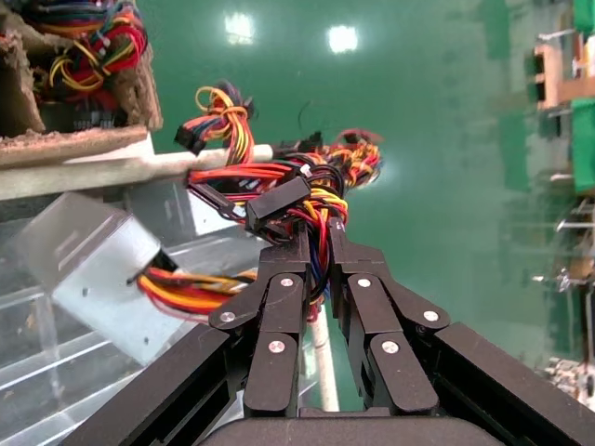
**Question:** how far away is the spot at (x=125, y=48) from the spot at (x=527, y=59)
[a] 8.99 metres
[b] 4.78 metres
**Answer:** b

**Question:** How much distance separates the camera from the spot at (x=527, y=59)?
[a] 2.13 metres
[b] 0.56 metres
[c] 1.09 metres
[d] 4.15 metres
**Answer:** d

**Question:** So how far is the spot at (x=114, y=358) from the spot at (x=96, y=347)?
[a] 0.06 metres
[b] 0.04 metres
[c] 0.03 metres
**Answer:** c

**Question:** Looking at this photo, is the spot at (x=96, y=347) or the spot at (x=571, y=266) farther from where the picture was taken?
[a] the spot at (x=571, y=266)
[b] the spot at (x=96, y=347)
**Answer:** a

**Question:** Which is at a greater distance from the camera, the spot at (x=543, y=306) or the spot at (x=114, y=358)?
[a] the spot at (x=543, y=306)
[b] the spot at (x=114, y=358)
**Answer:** a

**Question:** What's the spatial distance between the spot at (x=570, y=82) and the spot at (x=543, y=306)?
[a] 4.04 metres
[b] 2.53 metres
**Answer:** b

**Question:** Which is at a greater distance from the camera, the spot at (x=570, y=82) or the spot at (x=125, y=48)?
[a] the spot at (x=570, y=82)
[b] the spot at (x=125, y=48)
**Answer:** a

